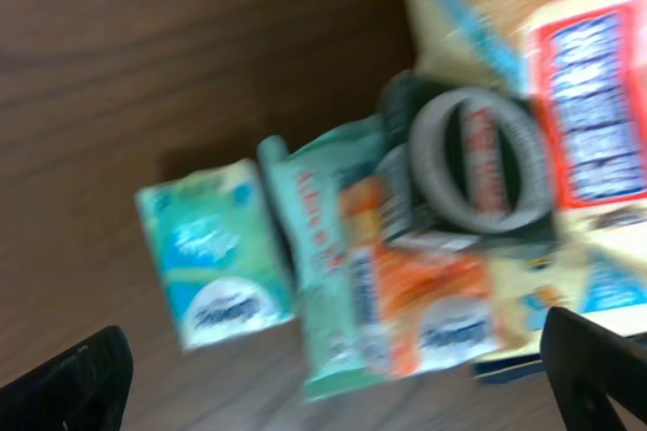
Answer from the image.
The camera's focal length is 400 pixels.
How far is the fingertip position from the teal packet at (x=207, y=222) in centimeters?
10 centimeters
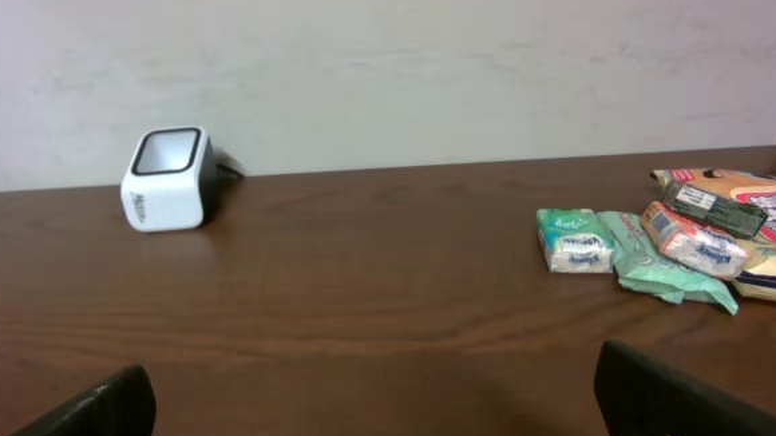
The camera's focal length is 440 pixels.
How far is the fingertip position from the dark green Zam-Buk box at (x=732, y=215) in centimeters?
39 centimeters
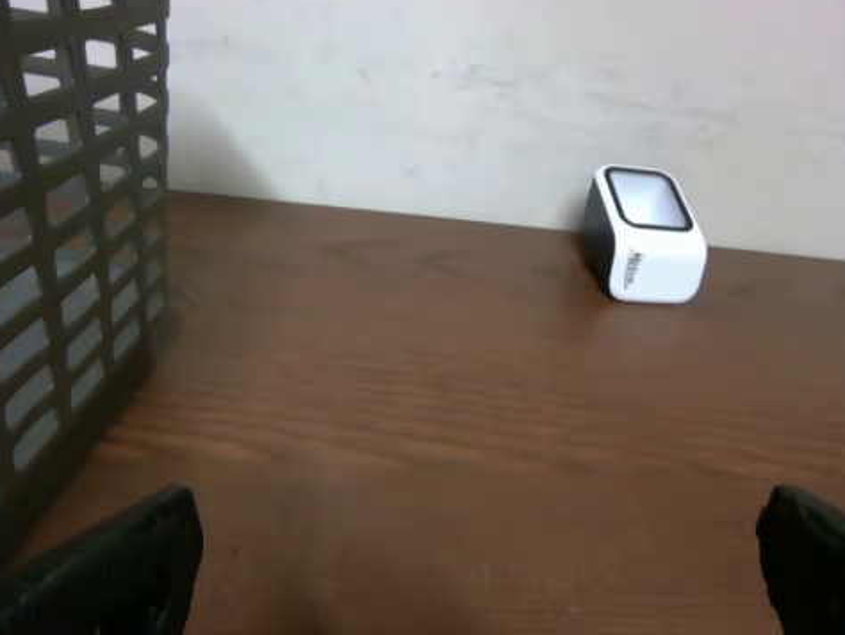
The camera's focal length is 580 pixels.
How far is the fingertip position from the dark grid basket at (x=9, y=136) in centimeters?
19 centimeters
